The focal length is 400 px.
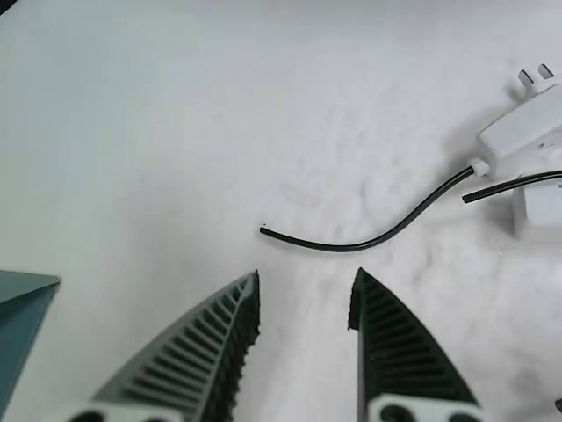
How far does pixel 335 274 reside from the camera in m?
0.18

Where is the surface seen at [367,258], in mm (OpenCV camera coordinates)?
(43, 24, 183)

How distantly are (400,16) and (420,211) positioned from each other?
13.2 centimetres

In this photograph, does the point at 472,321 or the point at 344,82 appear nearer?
the point at 472,321

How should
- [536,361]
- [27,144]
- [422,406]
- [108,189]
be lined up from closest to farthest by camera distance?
[422,406]
[536,361]
[108,189]
[27,144]

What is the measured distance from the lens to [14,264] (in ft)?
0.69

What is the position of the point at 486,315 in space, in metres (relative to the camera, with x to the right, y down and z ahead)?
(0.089, 0.045, 0.167)

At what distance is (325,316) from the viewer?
0.573ft

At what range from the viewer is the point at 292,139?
21.8 cm

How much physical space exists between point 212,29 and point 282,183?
12.8 cm

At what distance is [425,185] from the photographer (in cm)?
19.5

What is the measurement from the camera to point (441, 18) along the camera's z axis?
0.24 meters

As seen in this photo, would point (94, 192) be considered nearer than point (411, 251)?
No

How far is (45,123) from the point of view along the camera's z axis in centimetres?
25.0

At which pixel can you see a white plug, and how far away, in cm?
(518, 127), 17.4 cm

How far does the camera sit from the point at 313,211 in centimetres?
19.7

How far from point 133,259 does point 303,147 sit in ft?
0.34
